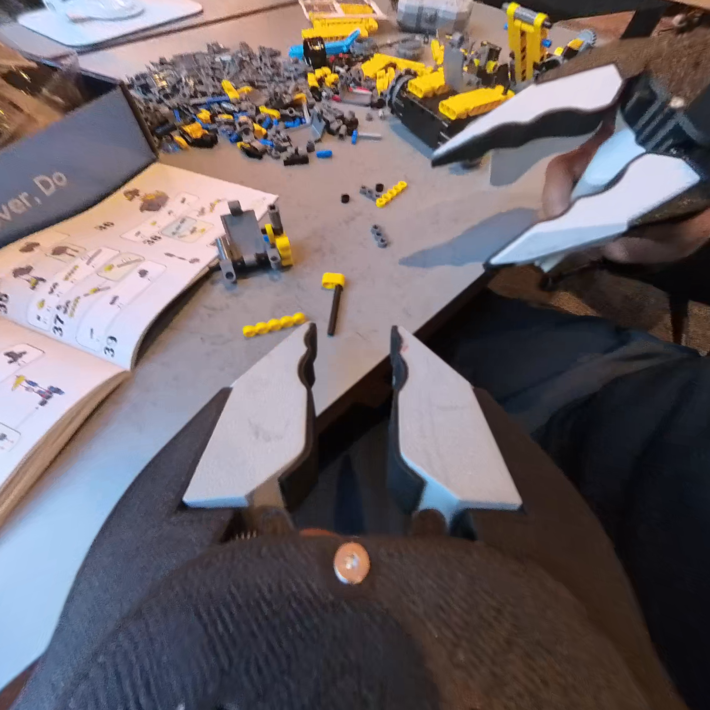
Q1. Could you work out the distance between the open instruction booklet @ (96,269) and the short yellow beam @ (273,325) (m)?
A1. 0.124

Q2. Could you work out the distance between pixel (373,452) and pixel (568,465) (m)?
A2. 0.121

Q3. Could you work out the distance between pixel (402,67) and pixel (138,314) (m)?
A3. 0.441

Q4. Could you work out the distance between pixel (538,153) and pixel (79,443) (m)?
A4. 0.314

